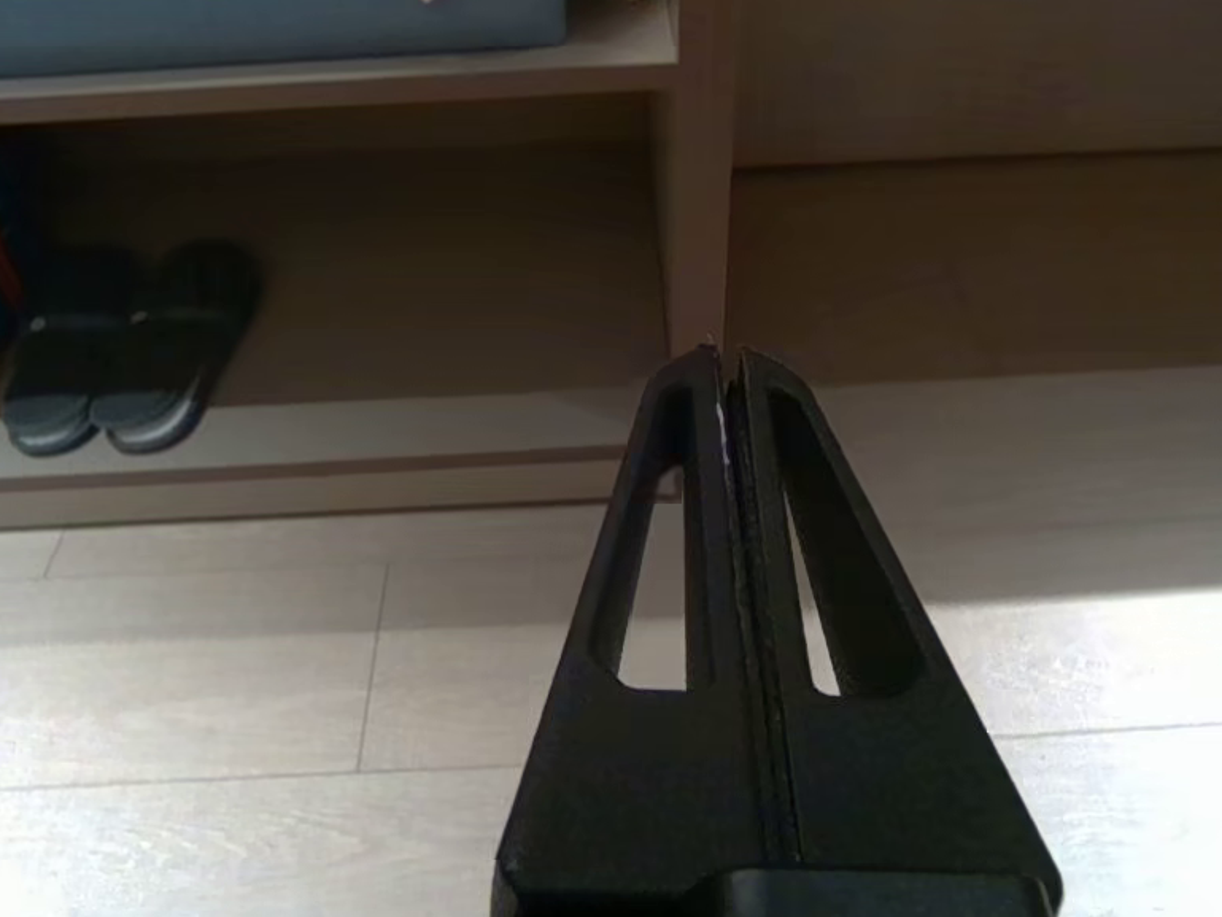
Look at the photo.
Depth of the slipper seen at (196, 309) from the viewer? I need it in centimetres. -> 99.2 cm or so.
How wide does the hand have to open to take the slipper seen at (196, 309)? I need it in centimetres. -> Something like 10.0 cm.
